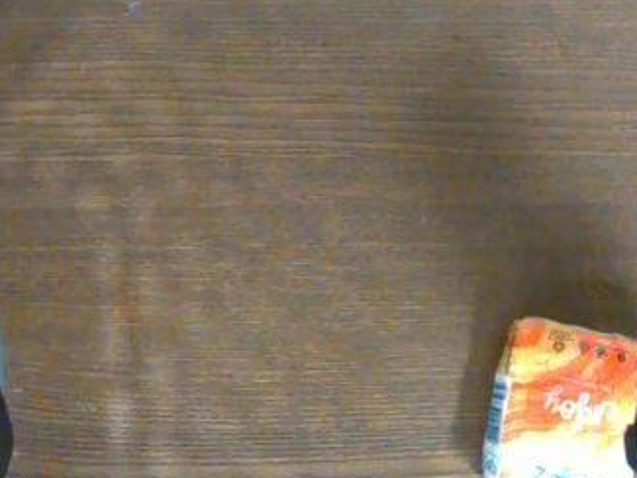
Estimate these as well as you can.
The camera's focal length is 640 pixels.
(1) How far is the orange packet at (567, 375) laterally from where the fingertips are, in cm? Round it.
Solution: Right by 10 centimetres
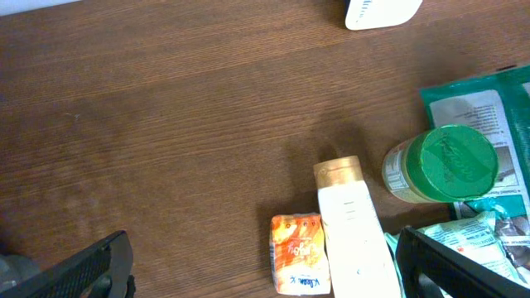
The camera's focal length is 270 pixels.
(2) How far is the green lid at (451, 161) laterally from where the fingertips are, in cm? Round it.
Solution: Right by 16 centimetres
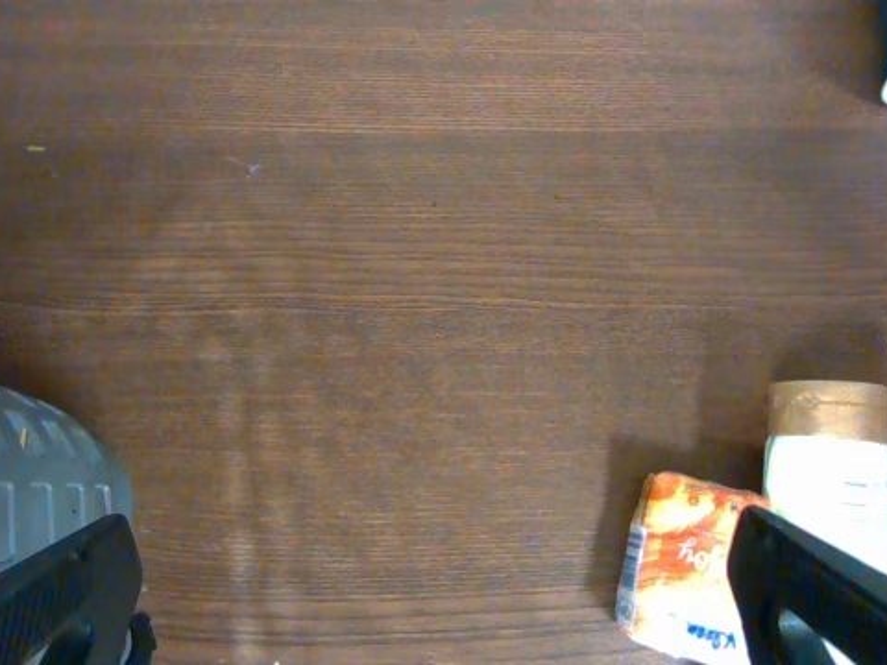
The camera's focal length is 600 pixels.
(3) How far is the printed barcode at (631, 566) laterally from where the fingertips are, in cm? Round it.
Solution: Right by 9 centimetres
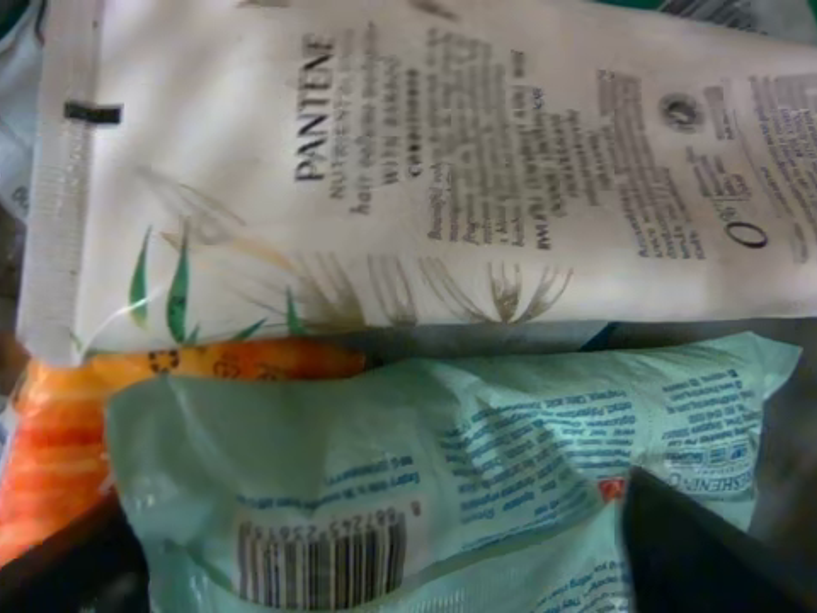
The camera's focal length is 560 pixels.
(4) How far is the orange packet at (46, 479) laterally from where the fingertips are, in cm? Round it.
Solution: Left by 5 centimetres
